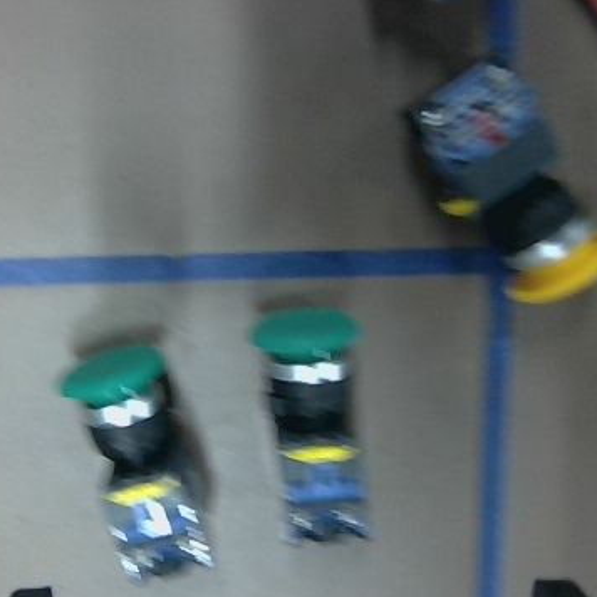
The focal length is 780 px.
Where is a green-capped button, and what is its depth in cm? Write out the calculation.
Pixel: (118, 374)
Endpoints: (62, 394), (161, 358)
Span in pixels = sqrt((161 - 62)^2 + (394 - 358)^2) = 105 px
True span ≈ 3.6 cm
Distance from the camera = focal length * true span / span in pixels = 780 * 3.6 / 105 = 26.7 cm
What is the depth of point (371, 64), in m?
0.27
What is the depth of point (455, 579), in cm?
31.7
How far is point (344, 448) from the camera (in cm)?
26.4
